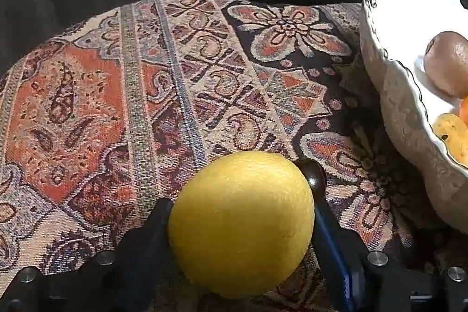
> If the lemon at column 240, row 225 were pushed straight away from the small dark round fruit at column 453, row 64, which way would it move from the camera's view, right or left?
Left
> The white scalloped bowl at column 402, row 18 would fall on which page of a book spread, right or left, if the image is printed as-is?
Right
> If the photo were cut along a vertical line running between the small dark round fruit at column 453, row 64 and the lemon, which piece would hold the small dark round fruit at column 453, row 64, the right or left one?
Right
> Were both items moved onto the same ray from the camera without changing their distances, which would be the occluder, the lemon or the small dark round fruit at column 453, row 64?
The lemon
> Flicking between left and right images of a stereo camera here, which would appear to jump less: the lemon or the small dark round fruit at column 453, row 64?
The small dark round fruit
